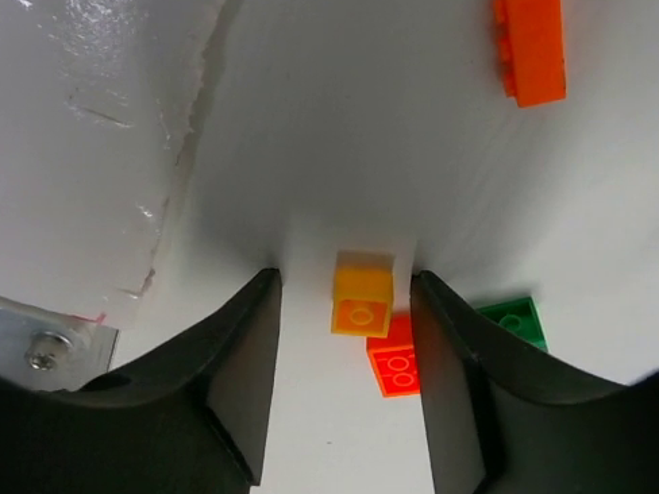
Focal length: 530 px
<question>Suppose a straight sweep across the picture passes the green lego at column 516, row 316 and then the small orange lego at column 363, row 290. Does it end on the right or left side?</question>
<answer>Left.</answer>
<question>After releasing the small orange lego at column 363, row 290, which way in the camera image should the wrist move to get to the green lego at column 516, row 316, left or right?</question>
<answer>Right.</answer>
